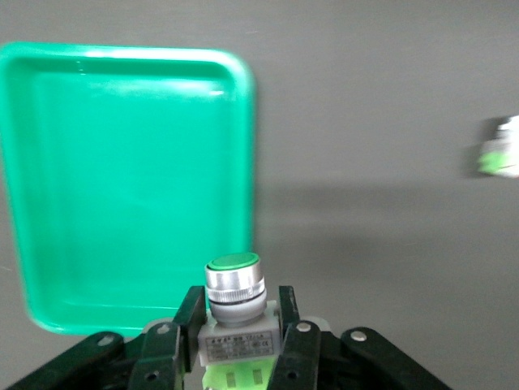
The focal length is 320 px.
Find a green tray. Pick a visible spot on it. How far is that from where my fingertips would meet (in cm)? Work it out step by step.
Where the fingertips would meet: at (242, 317), depth: about 16.4 cm
Green tray: at (126, 141), depth: about 35.7 cm
Forward = object depth - fingertip depth = 35.7 - 16.4 = 19.3 cm
Right of the fingertips: about -14.4 cm
Down from the fingertips: about -12.7 cm
Straight-line distance = sqrt(forward^2 + right^2 + down^2) = sqrt(19.3^2 + (-14.4)^2 + (-12.7)^2) = 27.2 cm
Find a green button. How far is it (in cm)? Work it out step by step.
Position in the image: (237, 260)
Opposite edges: (208, 267), (258, 256)
Span in the image = sqrt((258 - 208)^2 + (267 - 256)^2) = 51 px
True span: about 2.5 cm
Distance from the camera = focal length * true span / span in the image = 320 * 2.5 / 51 = 15.7 cm
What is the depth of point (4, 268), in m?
0.399
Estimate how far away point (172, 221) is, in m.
0.380
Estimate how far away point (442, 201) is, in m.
0.373
